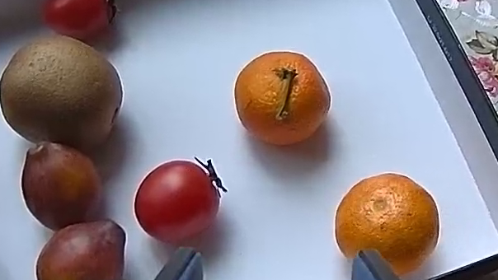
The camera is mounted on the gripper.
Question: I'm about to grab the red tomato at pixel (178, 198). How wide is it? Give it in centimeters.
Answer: It measures about 3.8 centimeters.

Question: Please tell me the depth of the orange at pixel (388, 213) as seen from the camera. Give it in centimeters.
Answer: Somewhere near 23.2 centimeters.

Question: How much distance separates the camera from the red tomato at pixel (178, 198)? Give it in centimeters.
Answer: The depth is 24.5 centimeters.

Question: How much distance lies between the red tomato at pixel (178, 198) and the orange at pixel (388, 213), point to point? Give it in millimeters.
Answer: Approximately 84 millimeters.

